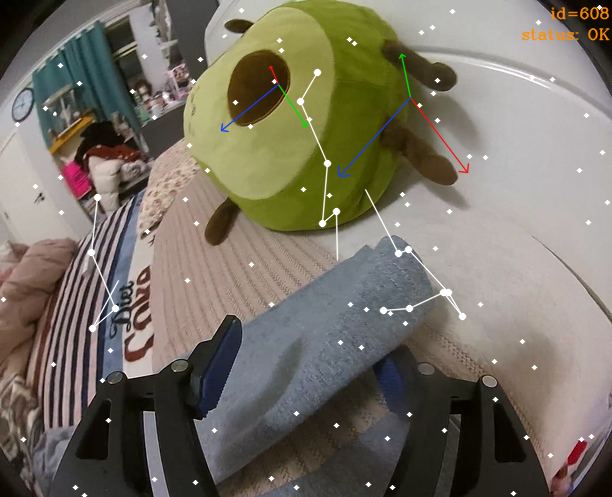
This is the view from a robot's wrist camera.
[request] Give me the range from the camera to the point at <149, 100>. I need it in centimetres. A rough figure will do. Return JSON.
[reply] {"value_cm": 172}
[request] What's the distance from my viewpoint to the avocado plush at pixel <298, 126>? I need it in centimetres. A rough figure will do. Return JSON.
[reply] {"value_cm": 18}
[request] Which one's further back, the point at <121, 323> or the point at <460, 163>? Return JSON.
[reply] {"value": "point at <121, 323>"}
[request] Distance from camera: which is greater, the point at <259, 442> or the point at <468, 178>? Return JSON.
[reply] {"value": "point at <468, 178>"}
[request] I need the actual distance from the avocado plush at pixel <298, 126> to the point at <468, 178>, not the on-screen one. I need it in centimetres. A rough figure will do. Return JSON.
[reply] {"value_cm": 17}
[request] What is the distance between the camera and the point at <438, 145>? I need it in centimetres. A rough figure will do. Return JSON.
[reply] {"value_cm": 19}
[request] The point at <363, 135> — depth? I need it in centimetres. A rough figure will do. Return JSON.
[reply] {"value_cm": 17}
